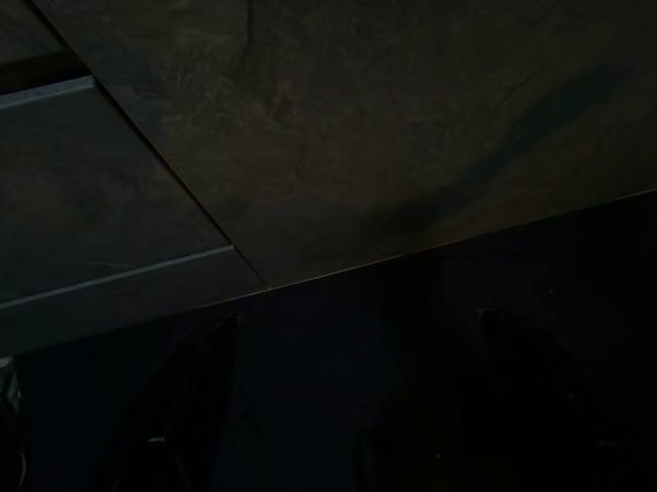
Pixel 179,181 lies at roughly 28 cm from the camera.
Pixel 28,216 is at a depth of 27 cm.
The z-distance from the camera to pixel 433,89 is 25 cm.
